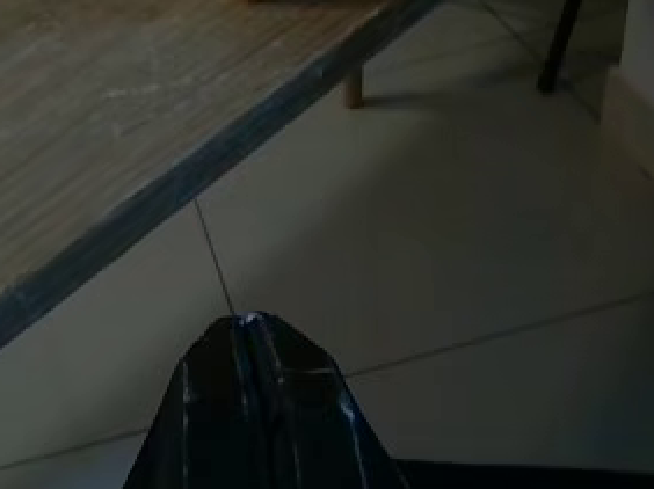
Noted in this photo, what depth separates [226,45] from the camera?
201 millimetres

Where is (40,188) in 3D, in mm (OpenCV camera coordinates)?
(-54, -11, 169)

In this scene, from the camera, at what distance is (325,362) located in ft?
0.302

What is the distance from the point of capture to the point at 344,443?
0.081 metres

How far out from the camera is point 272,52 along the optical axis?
0.646 feet

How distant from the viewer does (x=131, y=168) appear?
0.562ft

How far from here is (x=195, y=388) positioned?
9.1 centimetres

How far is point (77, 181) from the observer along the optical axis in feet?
0.554

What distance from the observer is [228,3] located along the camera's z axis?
216mm

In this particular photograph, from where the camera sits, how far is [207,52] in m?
0.200

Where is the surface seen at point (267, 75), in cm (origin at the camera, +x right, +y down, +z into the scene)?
(-1.3, -3.5, 19.0)

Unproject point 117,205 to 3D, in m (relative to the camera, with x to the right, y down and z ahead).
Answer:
(-0.038, -0.007, 0.163)
